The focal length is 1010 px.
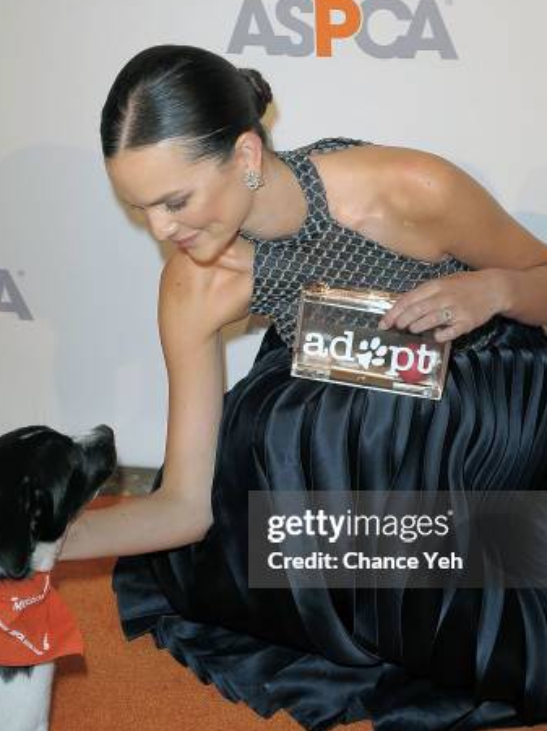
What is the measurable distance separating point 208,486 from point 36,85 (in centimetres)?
96

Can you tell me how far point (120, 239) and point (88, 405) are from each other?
18.9 inches

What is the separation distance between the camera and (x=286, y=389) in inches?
70.4

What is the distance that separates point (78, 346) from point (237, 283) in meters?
0.90

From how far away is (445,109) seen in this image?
213 centimetres

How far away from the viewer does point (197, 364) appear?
177 centimetres

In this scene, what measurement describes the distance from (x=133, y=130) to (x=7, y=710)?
2.81 ft

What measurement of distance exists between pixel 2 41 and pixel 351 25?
0.73 metres

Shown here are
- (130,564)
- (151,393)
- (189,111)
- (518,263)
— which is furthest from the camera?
(151,393)

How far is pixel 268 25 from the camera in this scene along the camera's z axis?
6.82ft

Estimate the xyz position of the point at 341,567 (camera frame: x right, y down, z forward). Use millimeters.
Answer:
(122, 360, 1802)

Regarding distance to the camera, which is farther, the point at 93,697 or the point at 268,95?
the point at 93,697

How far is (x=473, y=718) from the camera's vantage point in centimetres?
184

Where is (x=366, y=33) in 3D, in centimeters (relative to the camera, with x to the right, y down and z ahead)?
(19, -68, 207)

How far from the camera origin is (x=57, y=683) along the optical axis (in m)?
1.99

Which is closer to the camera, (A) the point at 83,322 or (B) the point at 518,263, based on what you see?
(B) the point at 518,263

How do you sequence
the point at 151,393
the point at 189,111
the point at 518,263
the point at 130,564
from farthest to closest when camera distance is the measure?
the point at 151,393, the point at 130,564, the point at 518,263, the point at 189,111

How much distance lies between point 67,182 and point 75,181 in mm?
19

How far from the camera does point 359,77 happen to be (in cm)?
211

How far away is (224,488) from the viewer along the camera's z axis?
6.08 ft

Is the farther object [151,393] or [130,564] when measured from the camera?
[151,393]

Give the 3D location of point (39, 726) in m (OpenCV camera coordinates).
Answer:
(-0.35, 0.55, 1.54)

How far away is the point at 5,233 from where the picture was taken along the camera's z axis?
92.9 inches
